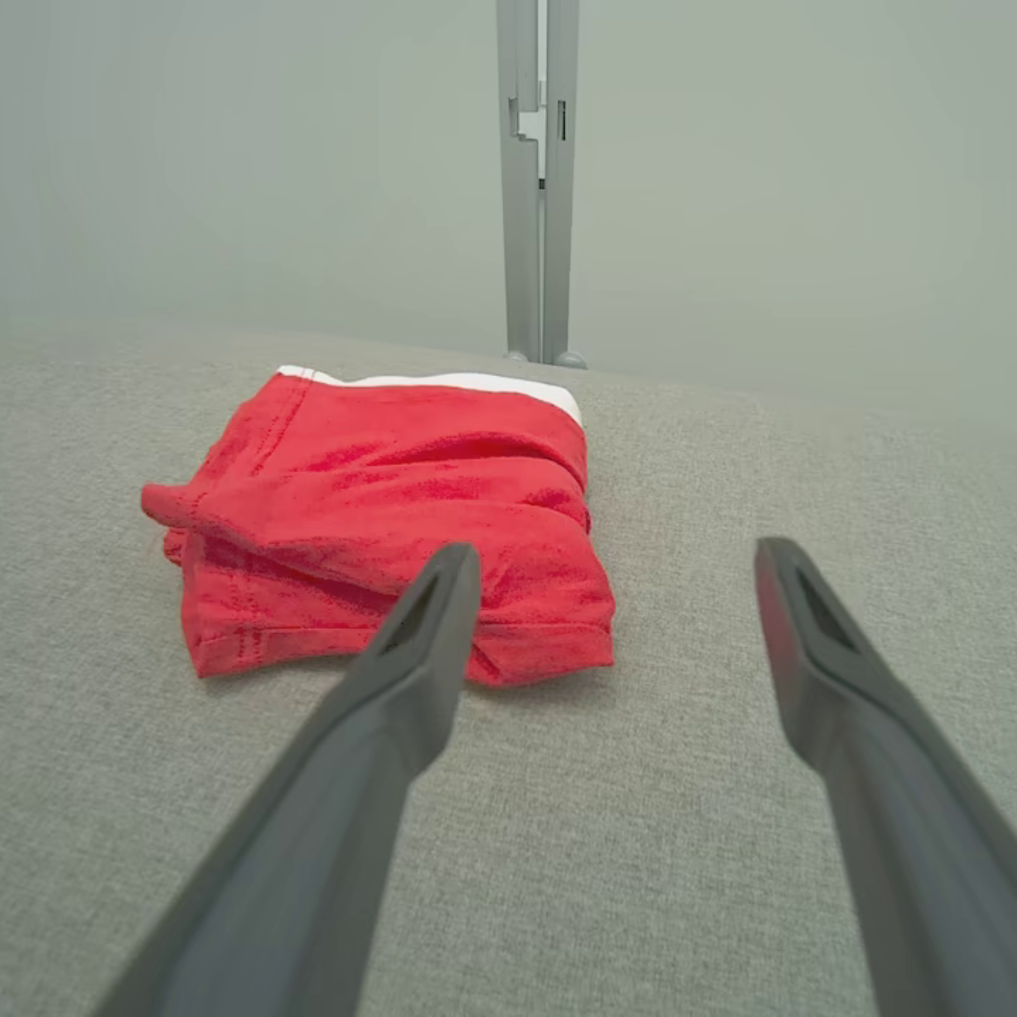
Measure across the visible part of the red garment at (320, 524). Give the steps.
Physical span ≈ 15.0 cm
Edge pixels: (154, 519), (587, 532)
Apparent span = √((587 − 154)² + (532 − 519)²) = 433 px
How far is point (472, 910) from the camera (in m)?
0.191
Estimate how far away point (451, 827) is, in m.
0.208
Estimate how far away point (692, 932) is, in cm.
19.0
